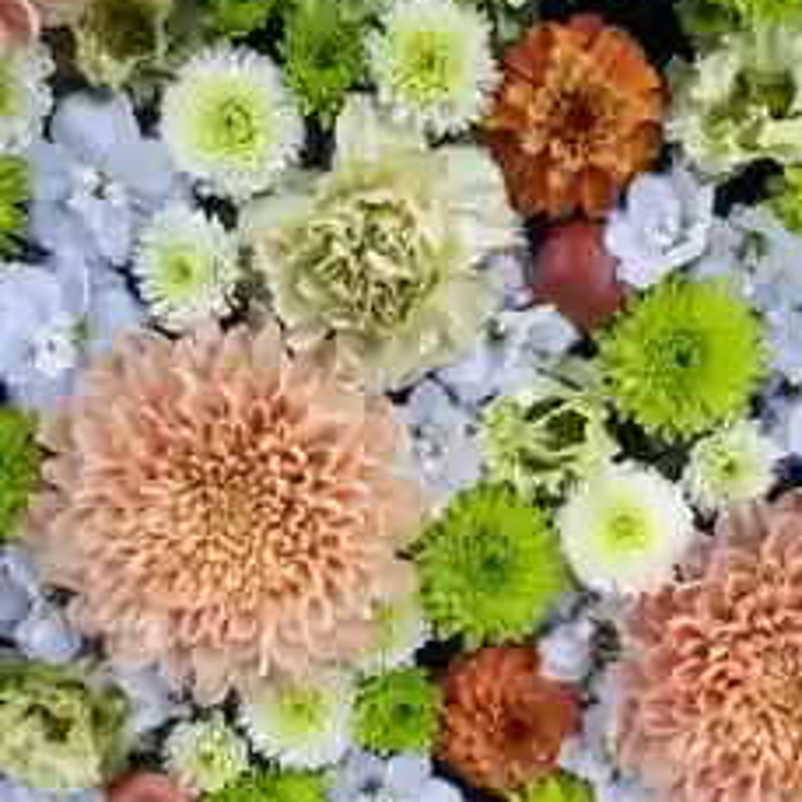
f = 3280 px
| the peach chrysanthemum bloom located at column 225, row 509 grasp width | 4.2 inches. |
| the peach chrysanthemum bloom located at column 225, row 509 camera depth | 35.4 inches. |
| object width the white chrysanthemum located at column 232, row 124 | 1.7 inches. |
